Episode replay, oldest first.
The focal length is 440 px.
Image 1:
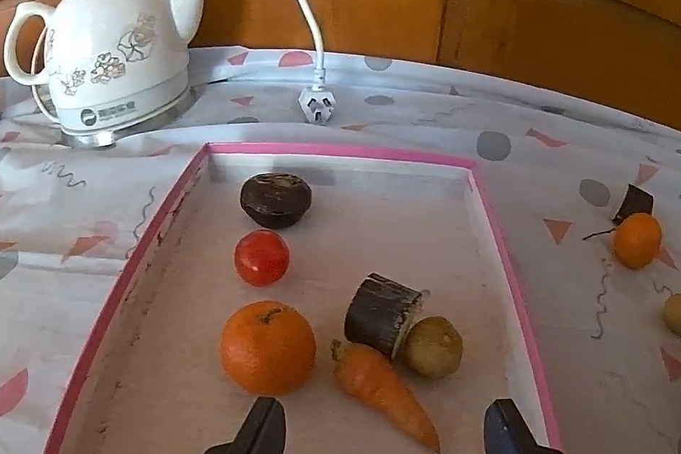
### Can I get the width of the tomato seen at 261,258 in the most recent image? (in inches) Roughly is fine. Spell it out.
One inch

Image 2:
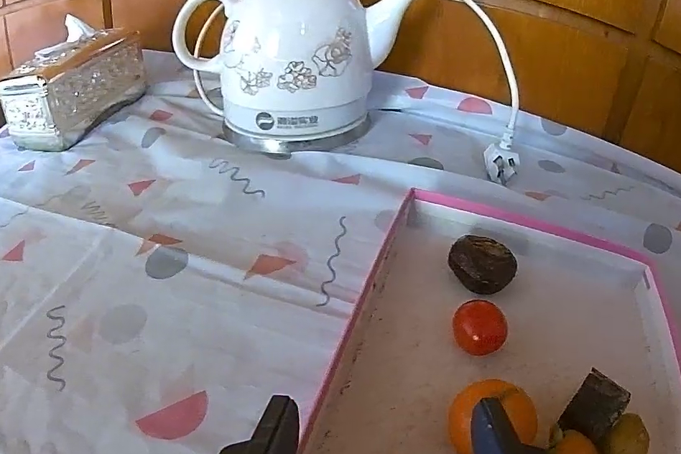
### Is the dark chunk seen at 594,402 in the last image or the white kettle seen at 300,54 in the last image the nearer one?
The dark chunk

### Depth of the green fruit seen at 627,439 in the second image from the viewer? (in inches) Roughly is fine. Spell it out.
Seven inches

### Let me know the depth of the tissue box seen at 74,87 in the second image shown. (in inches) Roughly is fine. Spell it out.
Fourteen inches

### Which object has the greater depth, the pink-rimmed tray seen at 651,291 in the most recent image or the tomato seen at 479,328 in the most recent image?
The pink-rimmed tray

